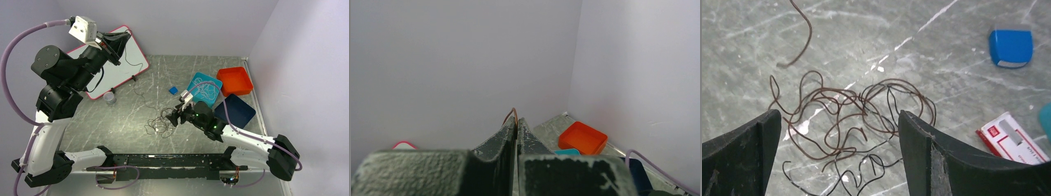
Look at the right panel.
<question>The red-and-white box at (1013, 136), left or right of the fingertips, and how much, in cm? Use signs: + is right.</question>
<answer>17.7</answer>
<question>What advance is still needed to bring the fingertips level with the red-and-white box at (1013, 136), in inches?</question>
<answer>1.9</answer>
